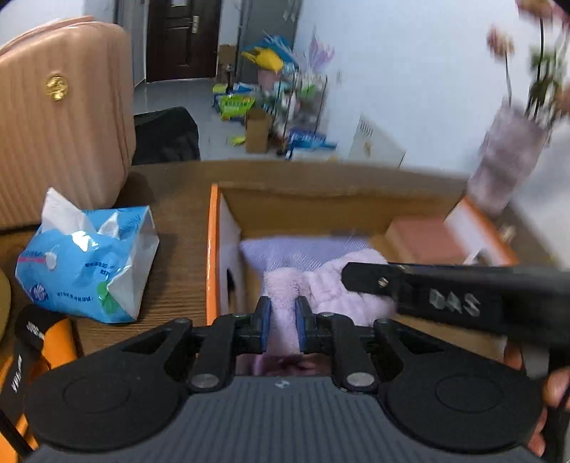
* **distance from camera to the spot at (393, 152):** 108.8 centimetres
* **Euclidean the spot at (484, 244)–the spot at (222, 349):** 34.8 centimetres
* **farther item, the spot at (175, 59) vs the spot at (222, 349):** The spot at (175, 59)
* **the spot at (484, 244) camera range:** 27.7 centimetres
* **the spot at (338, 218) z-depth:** 29.7 centimetres
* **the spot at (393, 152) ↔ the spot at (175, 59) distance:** 397.9 centimetres
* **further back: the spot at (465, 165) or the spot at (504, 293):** The spot at (465, 165)
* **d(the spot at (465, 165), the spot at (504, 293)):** 88.0 centimetres
